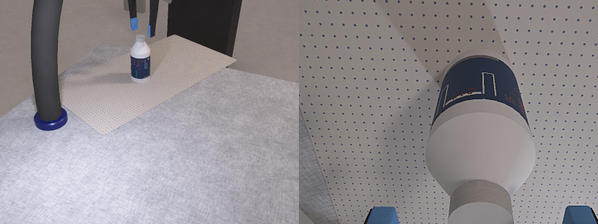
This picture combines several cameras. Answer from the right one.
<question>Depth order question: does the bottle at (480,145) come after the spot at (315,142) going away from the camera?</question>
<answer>no</answer>
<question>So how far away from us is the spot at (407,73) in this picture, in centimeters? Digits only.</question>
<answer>25.7</answer>
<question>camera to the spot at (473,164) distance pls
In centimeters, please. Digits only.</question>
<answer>13.8</answer>
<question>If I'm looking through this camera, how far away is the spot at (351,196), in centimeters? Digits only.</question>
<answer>34.4</answer>
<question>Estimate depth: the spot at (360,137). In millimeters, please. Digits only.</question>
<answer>298</answer>
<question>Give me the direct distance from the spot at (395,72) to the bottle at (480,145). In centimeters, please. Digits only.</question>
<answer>14.2</answer>
